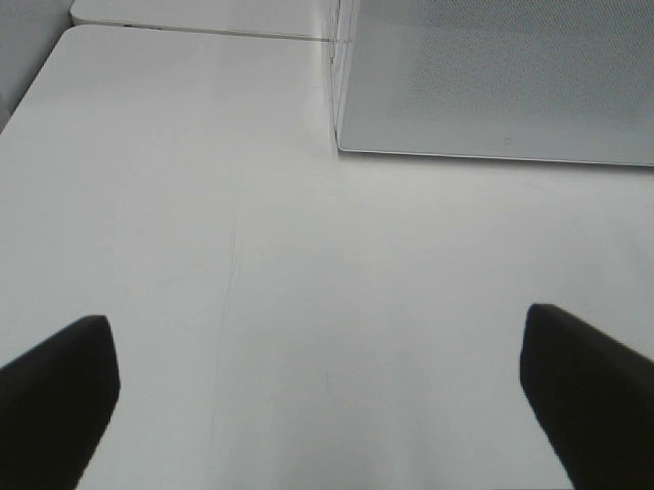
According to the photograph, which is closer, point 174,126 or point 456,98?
point 456,98

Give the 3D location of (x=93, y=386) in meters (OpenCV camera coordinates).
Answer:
(-0.050, 0.035, 0.109)

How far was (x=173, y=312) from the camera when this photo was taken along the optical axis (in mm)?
400

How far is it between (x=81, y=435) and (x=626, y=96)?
52.5 cm

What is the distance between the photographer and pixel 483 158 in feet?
1.806

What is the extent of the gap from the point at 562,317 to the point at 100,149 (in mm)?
506

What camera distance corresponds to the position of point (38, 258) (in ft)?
1.396

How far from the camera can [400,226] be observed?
481 millimetres

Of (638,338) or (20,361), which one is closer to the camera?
(20,361)

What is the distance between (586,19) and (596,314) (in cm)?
24.5

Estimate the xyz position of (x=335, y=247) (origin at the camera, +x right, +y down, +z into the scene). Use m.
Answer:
(0.010, 0.023, 0.457)

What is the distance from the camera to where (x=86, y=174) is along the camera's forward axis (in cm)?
49.5

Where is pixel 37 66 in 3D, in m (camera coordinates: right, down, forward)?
(-0.346, -0.188, 0.612)

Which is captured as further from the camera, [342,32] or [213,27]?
[213,27]

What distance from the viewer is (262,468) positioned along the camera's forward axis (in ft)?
1.080

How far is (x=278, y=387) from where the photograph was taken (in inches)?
14.42

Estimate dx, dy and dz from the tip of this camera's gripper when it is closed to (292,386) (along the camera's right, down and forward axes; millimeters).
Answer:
(-23, 87, 247)

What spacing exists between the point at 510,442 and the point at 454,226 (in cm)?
19.8

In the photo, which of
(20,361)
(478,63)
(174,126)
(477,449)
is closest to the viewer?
(20,361)

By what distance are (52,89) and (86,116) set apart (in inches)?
2.74

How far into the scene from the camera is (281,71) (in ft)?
2.090

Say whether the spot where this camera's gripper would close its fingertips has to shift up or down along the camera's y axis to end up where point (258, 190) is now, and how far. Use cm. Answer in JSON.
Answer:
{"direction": "up", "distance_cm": 6.4}

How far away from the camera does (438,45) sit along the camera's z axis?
1.416 ft

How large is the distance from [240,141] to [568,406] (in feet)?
1.575

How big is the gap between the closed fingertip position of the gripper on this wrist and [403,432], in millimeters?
263

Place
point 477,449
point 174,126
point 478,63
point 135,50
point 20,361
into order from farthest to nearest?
point 135,50
point 174,126
point 478,63
point 477,449
point 20,361

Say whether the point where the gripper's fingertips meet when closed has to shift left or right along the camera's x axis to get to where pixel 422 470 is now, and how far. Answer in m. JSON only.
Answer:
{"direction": "right", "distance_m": 0.064}
